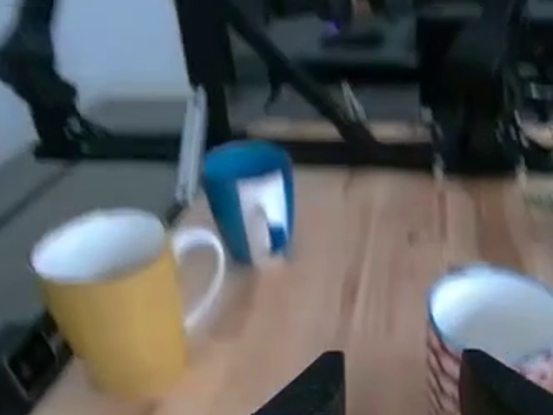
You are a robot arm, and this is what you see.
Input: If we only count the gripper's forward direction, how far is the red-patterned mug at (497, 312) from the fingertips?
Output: roughly 0.237 m
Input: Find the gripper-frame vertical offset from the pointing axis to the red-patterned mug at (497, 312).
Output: down by 0.091 m
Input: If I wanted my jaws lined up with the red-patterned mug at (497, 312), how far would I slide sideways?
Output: right by 0.084 m
